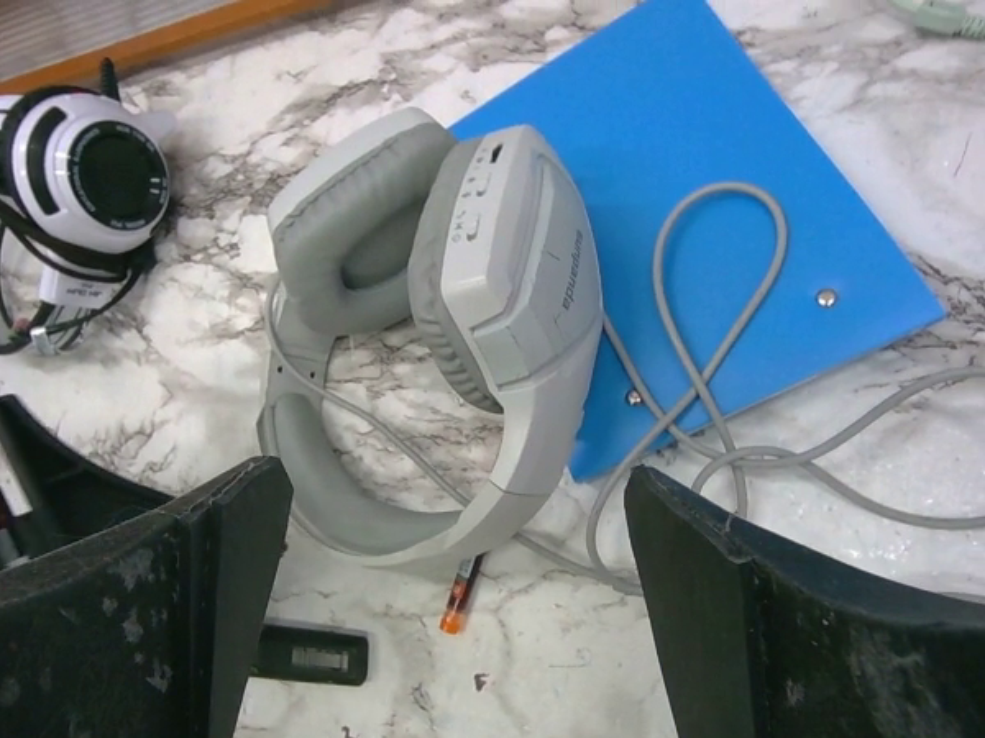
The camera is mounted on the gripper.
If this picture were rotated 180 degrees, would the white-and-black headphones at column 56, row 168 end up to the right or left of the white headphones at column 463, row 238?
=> right
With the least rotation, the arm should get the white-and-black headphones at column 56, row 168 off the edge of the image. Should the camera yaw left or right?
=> right
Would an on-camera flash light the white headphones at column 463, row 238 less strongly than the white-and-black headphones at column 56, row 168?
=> no
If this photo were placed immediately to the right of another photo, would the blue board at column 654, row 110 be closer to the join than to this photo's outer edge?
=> no
